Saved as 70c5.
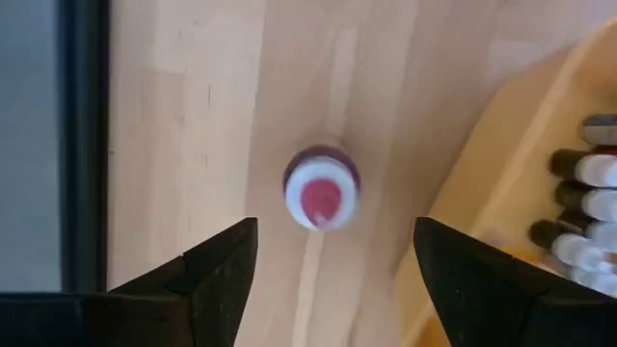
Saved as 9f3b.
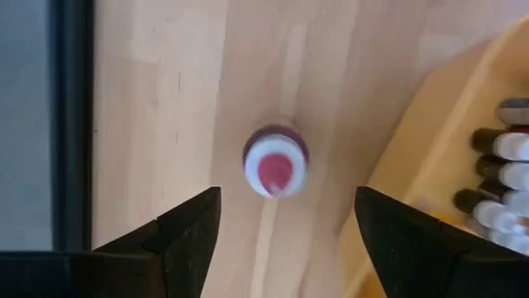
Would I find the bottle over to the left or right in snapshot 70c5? right
